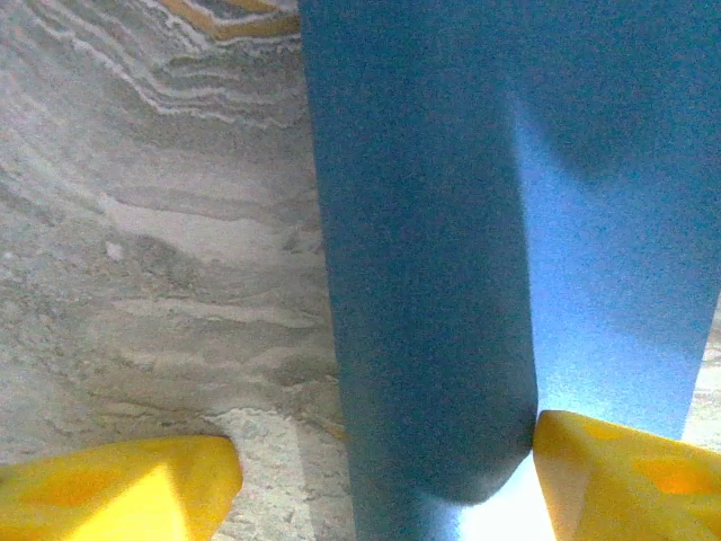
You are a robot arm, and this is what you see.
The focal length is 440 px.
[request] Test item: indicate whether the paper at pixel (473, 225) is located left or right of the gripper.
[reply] right
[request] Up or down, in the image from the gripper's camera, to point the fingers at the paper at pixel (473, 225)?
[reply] up
